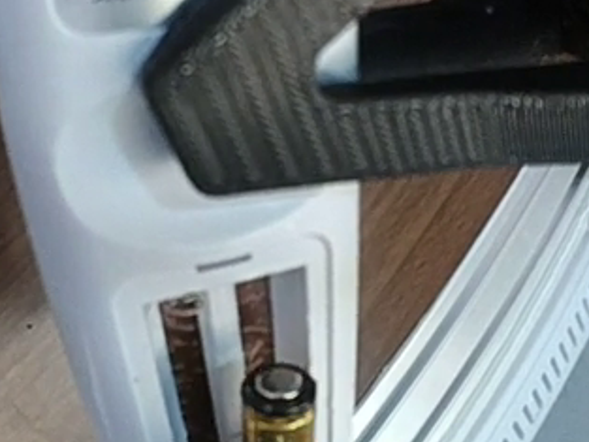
* **farther from camera (pixel x=409, y=384 vs pixel x=303, y=350):** pixel x=409, y=384
* **front-most of pixel x=544, y=211, pixel x=277, y=354:** pixel x=277, y=354
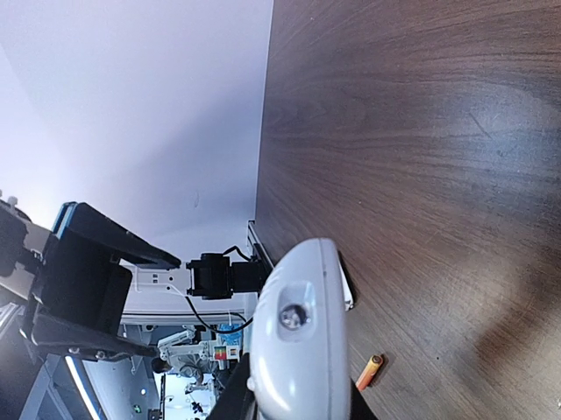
* **farther from camera (pixel x=428, y=249 vs pixel x=128, y=180):** pixel x=128, y=180
* **front-most of pixel x=339, y=187, pixel x=497, y=115:** pixel x=497, y=115
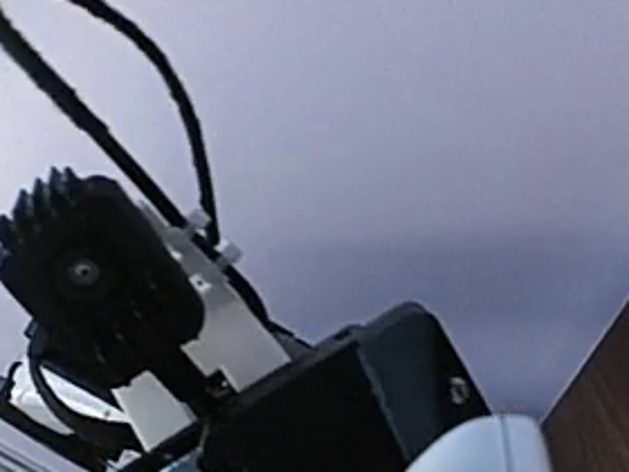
* **front-most of pixel x=623, y=19, pixel x=322, y=410:** pixel x=322, y=410
